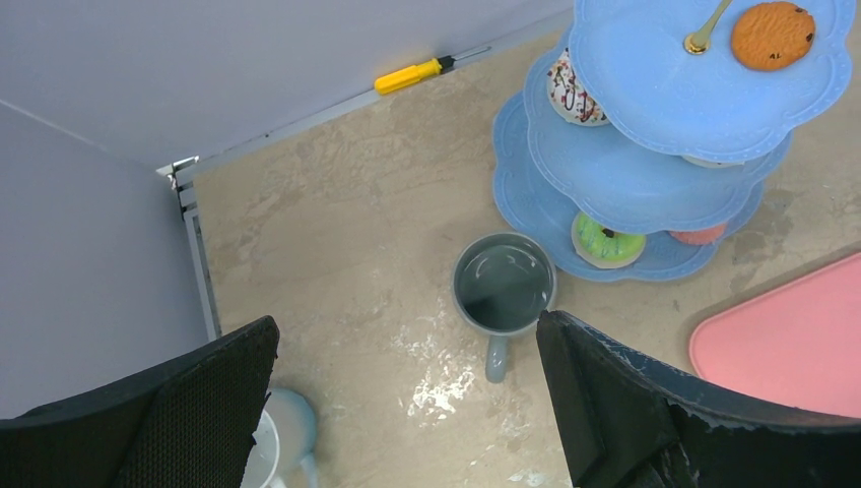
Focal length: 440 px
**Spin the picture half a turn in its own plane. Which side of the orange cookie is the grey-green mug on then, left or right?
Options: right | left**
right

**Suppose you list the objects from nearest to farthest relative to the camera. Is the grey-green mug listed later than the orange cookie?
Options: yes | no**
yes

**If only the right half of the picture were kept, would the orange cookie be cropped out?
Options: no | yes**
no

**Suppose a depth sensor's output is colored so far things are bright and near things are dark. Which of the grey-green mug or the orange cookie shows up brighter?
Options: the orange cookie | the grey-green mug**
the grey-green mug

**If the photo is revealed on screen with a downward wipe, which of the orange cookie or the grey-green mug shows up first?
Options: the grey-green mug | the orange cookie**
the orange cookie

